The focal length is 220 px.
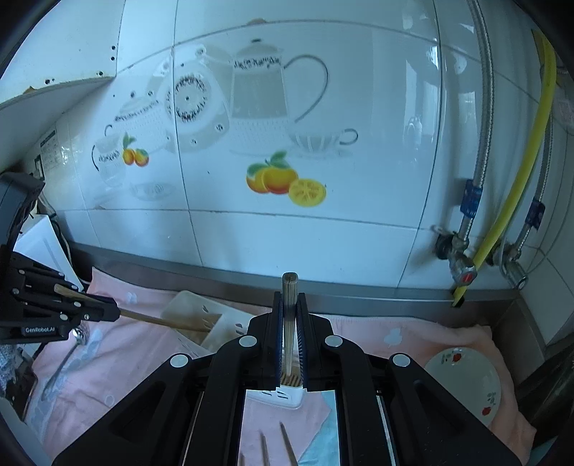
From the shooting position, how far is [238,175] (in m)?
0.27

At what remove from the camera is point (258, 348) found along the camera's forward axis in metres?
0.07

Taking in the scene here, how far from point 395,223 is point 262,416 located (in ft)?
1.10

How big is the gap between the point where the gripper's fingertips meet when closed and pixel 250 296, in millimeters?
232

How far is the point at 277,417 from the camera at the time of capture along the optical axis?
0.25 meters

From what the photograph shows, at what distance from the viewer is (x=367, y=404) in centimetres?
4.3

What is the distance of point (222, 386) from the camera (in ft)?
0.17

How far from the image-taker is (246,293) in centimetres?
34.6

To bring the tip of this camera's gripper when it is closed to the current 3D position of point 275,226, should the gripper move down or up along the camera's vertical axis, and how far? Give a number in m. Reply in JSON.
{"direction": "up", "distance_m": 0.060}

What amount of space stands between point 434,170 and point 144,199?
1.412 feet

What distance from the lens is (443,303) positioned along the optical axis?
11.49 inches

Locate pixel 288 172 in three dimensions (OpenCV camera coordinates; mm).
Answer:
(3, -85, 255)

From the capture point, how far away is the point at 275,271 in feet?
1.14

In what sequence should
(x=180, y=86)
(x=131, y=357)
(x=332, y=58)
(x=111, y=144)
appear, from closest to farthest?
(x=332, y=58), (x=180, y=86), (x=111, y=144), (x=131, y=357)

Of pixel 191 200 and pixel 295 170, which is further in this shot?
pixel 191 200

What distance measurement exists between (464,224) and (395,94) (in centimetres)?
17.7

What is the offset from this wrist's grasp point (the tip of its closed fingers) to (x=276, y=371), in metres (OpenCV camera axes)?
(-0.004, 0.005, -0.065)

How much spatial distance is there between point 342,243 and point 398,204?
0.09 metres

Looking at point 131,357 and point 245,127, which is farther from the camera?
point 131,357

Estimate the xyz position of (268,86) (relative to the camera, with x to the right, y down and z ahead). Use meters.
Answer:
(-0.020, -0.175, 0.200)

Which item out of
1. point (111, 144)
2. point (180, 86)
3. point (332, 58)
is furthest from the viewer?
point (111, 144)

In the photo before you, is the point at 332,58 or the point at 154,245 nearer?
the point at 332,58

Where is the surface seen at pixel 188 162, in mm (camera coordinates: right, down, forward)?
(-133, -111, 267)

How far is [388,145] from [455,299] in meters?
0.28

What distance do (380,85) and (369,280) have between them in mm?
273

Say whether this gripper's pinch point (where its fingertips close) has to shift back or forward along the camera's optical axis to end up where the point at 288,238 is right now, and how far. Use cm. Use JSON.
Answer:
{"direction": "forward", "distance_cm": 17.8}

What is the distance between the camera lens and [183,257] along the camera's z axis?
36.9 cm
